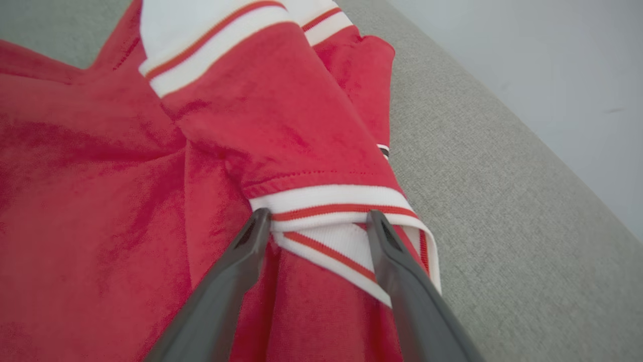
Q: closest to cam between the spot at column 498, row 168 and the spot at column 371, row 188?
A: Should be the spot at column 371, row 188.
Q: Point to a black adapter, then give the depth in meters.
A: I can't see the black adapter here.
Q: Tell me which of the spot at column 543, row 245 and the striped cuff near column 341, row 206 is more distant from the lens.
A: The more distant is the spot at column 543, row 245.
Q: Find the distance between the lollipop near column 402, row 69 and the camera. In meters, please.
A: I don't see any lollipop in this image.
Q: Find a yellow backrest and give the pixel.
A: I can't answer that: there isn't a yellow backrest in the photo.
